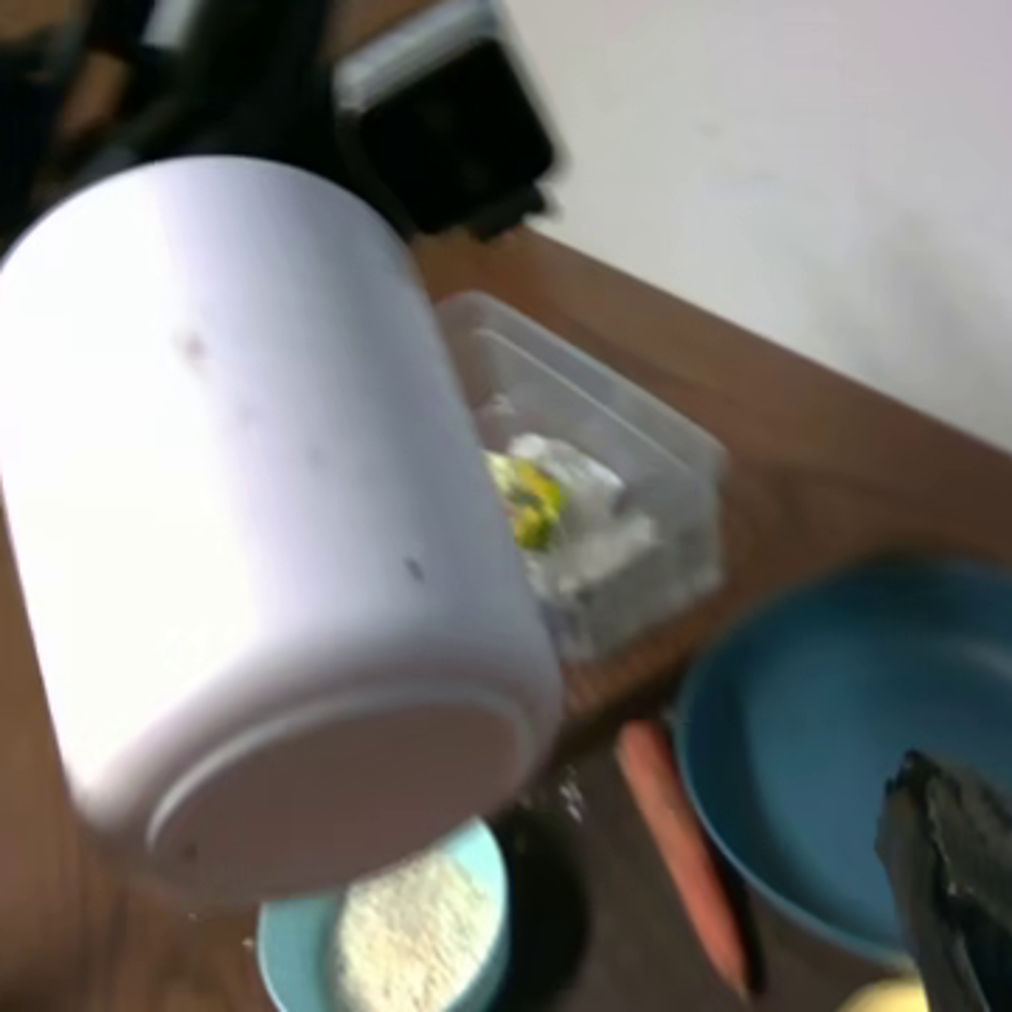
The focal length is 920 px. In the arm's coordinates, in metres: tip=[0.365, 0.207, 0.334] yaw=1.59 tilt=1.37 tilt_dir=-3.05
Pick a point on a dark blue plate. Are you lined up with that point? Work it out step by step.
Dark blue plate: pixel (934, 656)
Spot straight below the gripper: below the picture
Error right in the picture ~ 0.155 m
Error up in the picture ~ 0.258 m
Picture right, in the arm's axes = (cos(yaw), sin(yaw)) = (cos(1.59), sin(1.59)) = (-0.019, 1.000)
Picture up, in the arm's axes = (-sin(yaw), cos(yaw)) = (-1.000, -0.019)
Move = error right * picture right + error up * picture up = 0.155 * (-0.019, 1.000) + 0.258 * (-1.000, -0.019) = (-0.261, 0.150) m
Goal = tip + move = (0.365, 0.207) + (-0.261, 0.150) = (0.104, 0.357) m
Distance to move = sqrt((-0.261)**2 + 0.150**2) = 0.301 m
Lined up (within 0.02 m)? 0.301 >= 0.02, so no
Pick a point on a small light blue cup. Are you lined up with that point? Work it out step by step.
Small light blue cup: pixel (296, 926)
Spot straight below the gripper: below the picture
Error right in the picture ~ -0.177 m
Error up in the picture ~ 0.178 m
Picture right, in the arm's axes = (cos(yaw), sin(yaw)) = (cos(1.59), sin(1.59)) = (-0.019, 1.000)
Picture up, in the arm's axes = (-sin(yaw), cos(yaw)) = (-1.000, -0.019)
Move = error right * picture right + error up * picture up = -0.177 * (-0.019, 1.000) + 0.178 * (-1.000, -0.019) = (-0.175, -0.180) m
Goal = tip + move = (0.365, 0.207) + (-0.175, -0.180) = (0.190, 0.027) m
Distance to move = sqrt((-0.175)**2 + (-0.180)**2) = 0.251 m
Lined up (within 0.02 m)? 0.251 >= 0.02, so no
